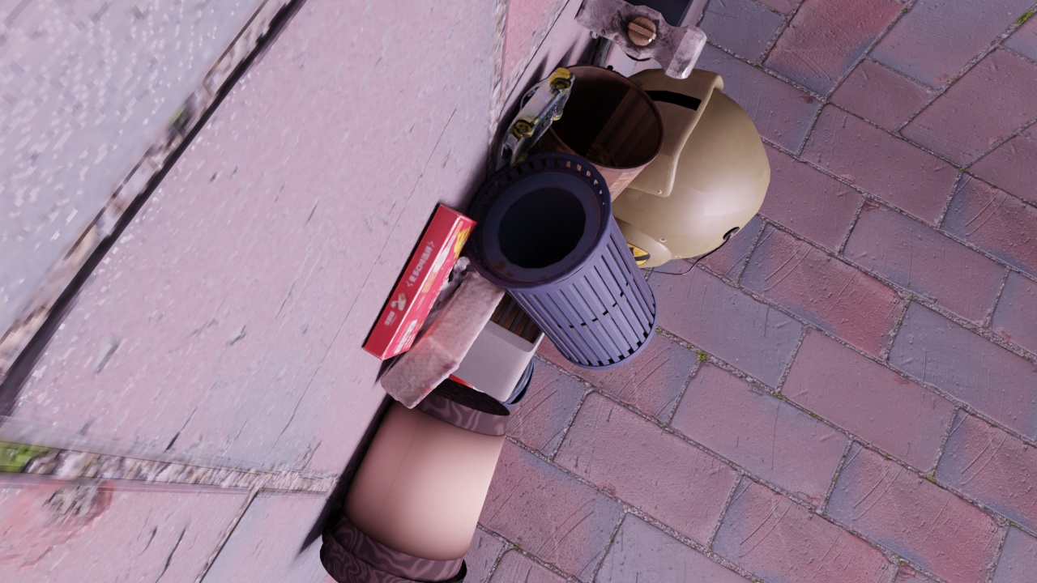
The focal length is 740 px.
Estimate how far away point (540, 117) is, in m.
0.660
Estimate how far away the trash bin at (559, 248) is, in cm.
76.3
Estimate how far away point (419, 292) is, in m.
0.618
